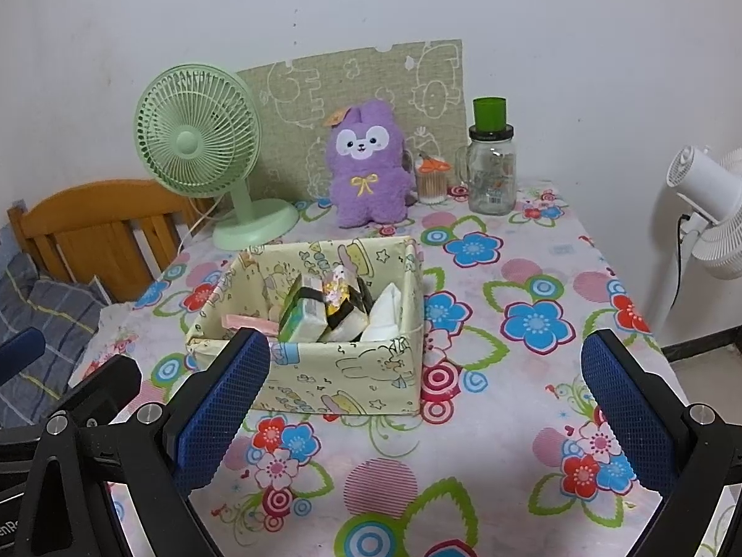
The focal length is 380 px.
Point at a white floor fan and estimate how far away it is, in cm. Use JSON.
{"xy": [741, 198], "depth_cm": 54.1}
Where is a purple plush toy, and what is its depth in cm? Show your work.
Pixel: (371, 183)
Edge pixels: (329, 166), (402, 159)
Size in the image = √((402 − 329)² + (166 − 159)²) = 73 px
True size ≈ 12.6 cm
Distance from the camera = focal length × true size / size in the image = 380 × 12.6 / 73 = 65.6 cm
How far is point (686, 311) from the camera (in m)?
0.96
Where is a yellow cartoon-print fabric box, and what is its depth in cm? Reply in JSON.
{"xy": [353, 376], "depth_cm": 27.6}
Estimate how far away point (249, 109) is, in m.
0.49
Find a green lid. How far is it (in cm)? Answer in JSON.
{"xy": [490, 108], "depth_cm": 55.1}
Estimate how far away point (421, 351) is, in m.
0.32
